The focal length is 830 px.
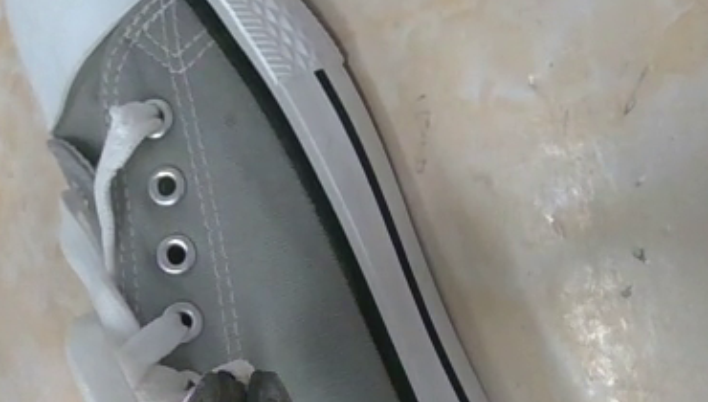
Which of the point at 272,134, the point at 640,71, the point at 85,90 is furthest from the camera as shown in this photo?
the point at 85,90

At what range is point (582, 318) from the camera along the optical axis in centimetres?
18.0

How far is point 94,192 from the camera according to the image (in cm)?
19.6

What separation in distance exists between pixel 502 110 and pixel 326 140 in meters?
0.040

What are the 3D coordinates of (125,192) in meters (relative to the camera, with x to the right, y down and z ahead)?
(-0.055, -0.002, 0.194)

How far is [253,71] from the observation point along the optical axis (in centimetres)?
19.4

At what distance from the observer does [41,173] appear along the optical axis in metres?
0.336

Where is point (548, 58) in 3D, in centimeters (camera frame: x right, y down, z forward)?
(3.8, -2.8, 17.4)

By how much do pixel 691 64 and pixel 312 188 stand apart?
8.0cm

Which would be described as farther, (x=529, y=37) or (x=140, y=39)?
(x=140, y=39)

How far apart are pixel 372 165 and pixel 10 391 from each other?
0.308 meters

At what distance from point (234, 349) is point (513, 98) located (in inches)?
3.39

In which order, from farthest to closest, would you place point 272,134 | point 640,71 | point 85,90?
point 85,90 → point 272,134 → point 640,71

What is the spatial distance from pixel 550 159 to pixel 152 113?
0.090m

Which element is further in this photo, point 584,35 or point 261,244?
point 261,244

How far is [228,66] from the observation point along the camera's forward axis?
0.639 ft

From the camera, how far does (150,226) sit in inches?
7.63

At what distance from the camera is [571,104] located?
6.78 inches

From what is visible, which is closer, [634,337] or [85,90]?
[634,337]

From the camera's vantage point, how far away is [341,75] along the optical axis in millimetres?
203

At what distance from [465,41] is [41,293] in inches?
10.03

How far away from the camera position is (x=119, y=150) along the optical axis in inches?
7.51

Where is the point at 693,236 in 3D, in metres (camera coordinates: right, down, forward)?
(0.063, 0.007, 0.161)
